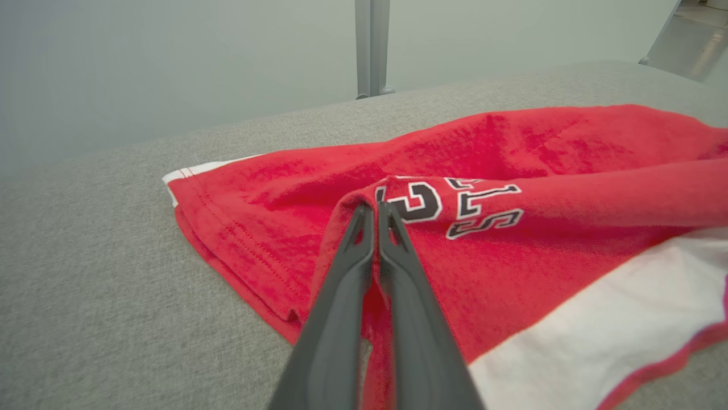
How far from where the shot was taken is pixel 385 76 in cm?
63.2

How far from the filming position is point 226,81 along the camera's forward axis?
50.5 centimetres

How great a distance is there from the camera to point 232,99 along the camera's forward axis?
53.0cm

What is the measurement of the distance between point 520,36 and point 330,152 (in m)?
0.739

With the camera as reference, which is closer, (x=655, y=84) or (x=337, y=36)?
(x=655, y=84)

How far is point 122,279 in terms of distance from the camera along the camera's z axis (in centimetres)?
14.1

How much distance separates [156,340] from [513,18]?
84.4 centimetres

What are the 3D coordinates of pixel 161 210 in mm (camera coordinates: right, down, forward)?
(-132, 10, 178)

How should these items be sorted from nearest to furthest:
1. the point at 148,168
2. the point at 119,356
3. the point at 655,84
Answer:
1. the point at 119,356
2. the point at 148,168
3. the point at 655,84

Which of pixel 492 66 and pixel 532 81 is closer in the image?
pixel 532 81

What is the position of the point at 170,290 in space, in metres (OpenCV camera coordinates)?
(-0.097, 0.048, 0.137)

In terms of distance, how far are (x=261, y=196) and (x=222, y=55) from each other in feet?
1.445

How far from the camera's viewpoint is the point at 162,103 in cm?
48.7

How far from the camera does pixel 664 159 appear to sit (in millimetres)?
147

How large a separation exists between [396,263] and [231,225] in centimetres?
11.0

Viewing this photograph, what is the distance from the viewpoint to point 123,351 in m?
0.117

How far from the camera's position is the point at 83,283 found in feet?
0.458

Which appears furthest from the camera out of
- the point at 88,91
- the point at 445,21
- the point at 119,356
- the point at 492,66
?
the point at 492,66

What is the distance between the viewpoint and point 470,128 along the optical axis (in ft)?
0.510

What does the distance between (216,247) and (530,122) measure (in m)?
0.185

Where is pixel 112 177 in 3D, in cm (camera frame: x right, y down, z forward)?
(-19.7, -1.4, 21.1)

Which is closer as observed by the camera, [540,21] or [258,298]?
[258,298]

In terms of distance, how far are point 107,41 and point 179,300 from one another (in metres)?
0.498
